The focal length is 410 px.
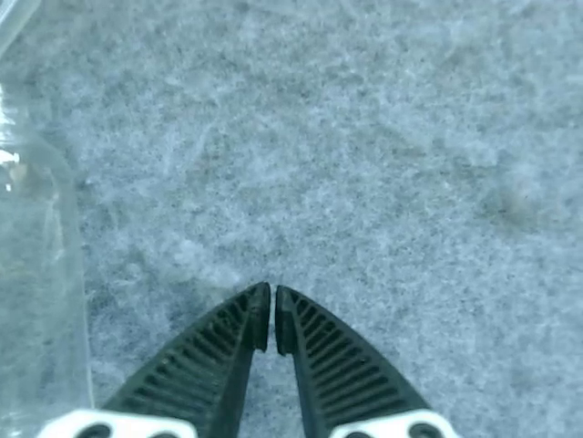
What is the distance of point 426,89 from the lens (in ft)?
0.480

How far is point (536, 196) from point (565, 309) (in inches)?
1.49

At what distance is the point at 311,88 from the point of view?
149mm

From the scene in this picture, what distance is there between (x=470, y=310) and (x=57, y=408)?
14.2 cm

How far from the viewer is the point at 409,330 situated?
0.135m

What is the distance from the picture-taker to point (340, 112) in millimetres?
147

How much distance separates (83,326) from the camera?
0.142 m

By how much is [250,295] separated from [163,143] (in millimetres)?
68

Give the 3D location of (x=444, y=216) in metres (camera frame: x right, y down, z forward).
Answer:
(0.048, -0.001, 0.140)

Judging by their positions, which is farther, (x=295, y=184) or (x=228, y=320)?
(x=295, y=184)

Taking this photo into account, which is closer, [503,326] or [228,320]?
[228,320]

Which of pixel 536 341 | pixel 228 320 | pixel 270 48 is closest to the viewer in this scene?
pixel 228 320

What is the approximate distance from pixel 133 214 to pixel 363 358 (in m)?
0.096

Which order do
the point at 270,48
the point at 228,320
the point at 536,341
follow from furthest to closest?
1. the point at 270,48
2. the point at 536,341
3. the point at 228,320

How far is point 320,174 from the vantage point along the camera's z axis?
145 mm

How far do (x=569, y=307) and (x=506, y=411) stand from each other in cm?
3.9

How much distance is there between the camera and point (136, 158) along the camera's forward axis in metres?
0.149

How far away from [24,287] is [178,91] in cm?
8.9

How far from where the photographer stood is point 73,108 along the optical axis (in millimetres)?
154

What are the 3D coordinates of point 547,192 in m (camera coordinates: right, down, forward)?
(0.083, -0.009, 0.139)

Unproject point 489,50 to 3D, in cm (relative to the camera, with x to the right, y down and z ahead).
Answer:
(6.7, -6.0, 14.7)

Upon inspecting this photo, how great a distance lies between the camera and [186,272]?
0.467 feet

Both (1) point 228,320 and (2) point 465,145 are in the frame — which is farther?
(2) point 465,145
